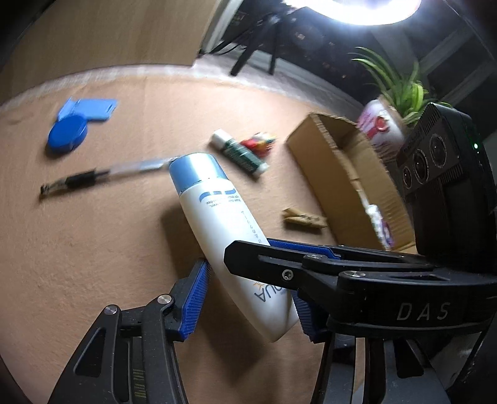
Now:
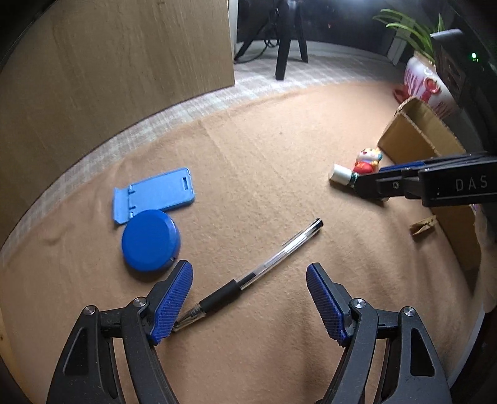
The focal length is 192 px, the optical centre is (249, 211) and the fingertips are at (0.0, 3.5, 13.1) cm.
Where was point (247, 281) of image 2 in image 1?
[101, 175]
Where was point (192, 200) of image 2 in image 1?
[106, 119]
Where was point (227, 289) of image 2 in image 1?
[87, 172]
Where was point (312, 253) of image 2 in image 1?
[160, 179]
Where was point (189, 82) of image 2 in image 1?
[159, 51]
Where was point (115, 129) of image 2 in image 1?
[94, 64]
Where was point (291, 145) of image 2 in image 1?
[196, 113]
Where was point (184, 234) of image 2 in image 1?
[88, 135]
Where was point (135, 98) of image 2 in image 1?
[118, 49]
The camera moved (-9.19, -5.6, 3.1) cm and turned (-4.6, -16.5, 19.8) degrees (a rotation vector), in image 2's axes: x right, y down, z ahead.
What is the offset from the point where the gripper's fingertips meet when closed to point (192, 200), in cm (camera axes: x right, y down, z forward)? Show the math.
Match in image 1: (106, 119)
Lens distortion: too large to triangulate
Estimated depth ~ 15.8 cm
Right of the camera ~ -4.9 cm
Down from the camera ~ -0.9 cm
From the fingertips = (right, down, depth) - fingertips = (-4.9, -0.9, 15.8) - (0.0, 3.5, 13.1) = (-4.9, -4.4, 2.7) cm
Between the fingers? no
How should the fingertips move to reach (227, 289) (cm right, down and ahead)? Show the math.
Match in image 1: (87, 172)
Lens distortion: large, but it mostly cancels out here
With the camera's turn undone = (87, 172) rotated by (4.6, 16.5, -19.8) degrees = (158, 204)
Parallax in y = 204 - 289 = -85 px
Pixels from centre = 204 - 211 = -7 px
Depth = (focal length * move down - pixels from centre * move ahead) / parallax = (192 * (-5.6) - (-7) * 3.1) / (-85) = (-1075.2 - (-21.7)) / (-85) = -1053.5 / (-85) = 12.4 cm
Right of the camera ~ -1.5 cm
Down from the camera ~ 5.4 cm
From the fingertips = (right, down, depth) - fingertips = (-1.5, 5.4, 12.4) - (0.0, 3.5, 13.1) = (-1.5, 1.9, -0.7) cm
Between the fingers? maybe
